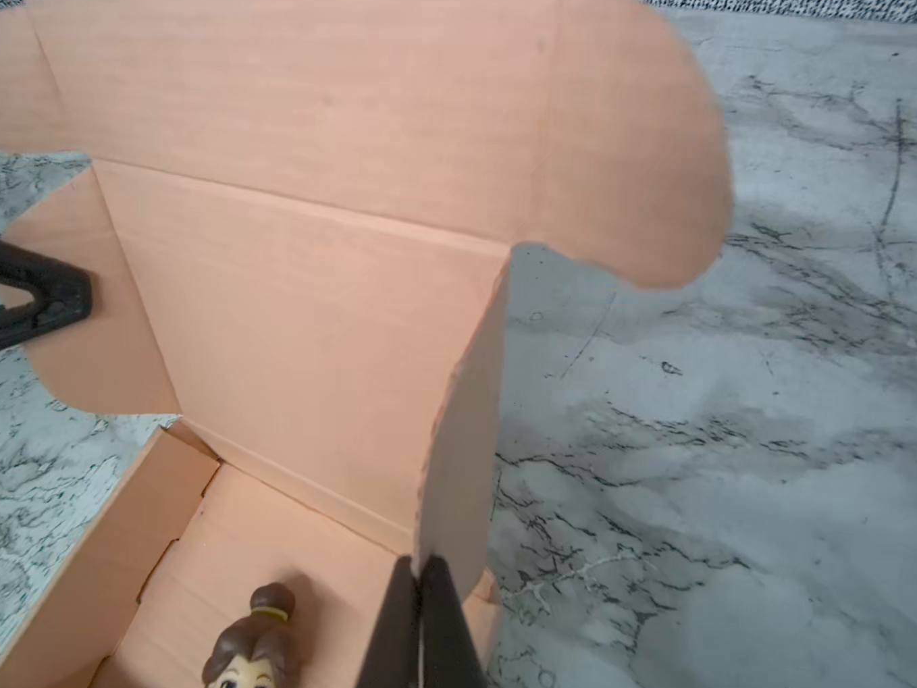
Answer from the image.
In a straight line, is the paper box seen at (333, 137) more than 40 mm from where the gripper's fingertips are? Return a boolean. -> true
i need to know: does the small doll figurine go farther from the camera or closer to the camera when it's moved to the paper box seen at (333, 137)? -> closer
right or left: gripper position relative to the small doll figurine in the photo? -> right
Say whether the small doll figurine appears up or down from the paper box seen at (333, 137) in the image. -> down
